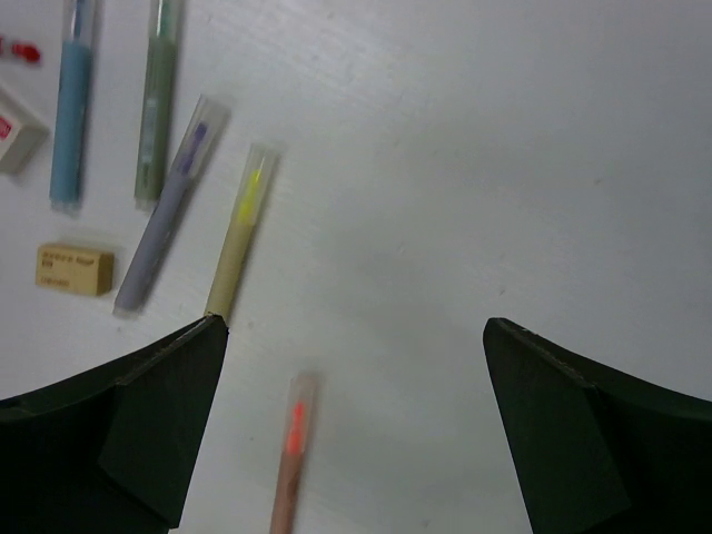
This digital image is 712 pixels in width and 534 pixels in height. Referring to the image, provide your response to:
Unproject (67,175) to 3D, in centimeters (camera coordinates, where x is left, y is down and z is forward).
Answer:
(14.0, -4.4, 21.3)

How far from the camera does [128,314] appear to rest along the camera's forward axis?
22.7 cm

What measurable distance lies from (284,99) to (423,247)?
9.7 centimetres

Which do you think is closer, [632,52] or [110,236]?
[632,52]

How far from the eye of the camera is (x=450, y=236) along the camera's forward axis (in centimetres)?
21.1

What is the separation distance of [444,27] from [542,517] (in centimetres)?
19.5

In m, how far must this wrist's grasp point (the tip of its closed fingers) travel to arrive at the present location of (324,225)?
0.078

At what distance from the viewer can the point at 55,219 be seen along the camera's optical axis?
223mm

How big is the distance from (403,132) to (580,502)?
0.165 meters

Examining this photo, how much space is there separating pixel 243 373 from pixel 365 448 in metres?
0.075

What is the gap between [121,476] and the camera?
3.38 inches

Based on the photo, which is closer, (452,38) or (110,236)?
(452,38)

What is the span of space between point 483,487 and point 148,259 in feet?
0.679

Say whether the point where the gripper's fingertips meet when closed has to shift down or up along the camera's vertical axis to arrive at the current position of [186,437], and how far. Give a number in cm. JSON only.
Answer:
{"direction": "down", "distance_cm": 2.6}

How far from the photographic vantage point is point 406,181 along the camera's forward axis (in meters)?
0.210

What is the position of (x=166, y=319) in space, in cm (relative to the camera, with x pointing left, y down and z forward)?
(9.6, 2.8, 22.6)

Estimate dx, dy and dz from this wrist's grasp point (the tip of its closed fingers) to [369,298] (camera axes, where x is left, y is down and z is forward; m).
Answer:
(-0.009, -0.004, 0.069)

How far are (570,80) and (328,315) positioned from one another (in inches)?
6.23

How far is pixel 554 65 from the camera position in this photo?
0.653 ft

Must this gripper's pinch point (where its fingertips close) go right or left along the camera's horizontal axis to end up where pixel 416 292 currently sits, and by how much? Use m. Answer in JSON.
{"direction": "right", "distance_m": 0.032}

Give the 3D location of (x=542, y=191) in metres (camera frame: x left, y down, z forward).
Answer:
(-0.090, -0.035, 0.206)

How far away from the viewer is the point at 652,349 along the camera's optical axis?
212 mm

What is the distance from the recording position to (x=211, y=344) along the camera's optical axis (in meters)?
0.138

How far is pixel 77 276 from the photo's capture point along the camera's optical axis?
0.706 feet
